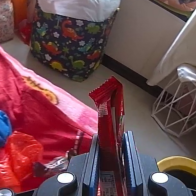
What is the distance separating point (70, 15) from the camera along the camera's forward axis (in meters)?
1.014

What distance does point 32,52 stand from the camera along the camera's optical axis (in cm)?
132.0

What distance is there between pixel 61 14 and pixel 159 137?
3.159 ft

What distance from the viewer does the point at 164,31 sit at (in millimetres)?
1311

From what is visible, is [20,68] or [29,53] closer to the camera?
[20,68]

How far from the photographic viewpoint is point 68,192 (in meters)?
0.075

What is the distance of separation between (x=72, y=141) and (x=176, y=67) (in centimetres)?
110.0

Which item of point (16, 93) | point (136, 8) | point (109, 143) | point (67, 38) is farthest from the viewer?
point (136, 8)

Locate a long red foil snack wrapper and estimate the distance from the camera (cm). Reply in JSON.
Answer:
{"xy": [111, 133], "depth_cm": 10.3}

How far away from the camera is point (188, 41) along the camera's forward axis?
1.132 m

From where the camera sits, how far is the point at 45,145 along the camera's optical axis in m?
0.303

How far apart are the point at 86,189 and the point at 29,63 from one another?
129.8 cm

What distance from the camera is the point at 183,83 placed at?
3.929 ft

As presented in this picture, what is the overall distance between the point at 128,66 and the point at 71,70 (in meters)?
0.510

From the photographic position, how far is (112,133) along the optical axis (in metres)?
0.103

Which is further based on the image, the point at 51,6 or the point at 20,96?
the point at 51,6

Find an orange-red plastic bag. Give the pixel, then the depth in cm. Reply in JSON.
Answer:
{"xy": [19, 159], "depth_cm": 21.8}

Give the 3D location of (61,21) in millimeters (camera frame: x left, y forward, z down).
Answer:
(210, 1054, -426)

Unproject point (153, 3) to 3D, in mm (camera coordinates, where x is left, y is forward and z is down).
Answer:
(-380, 1249, -664)
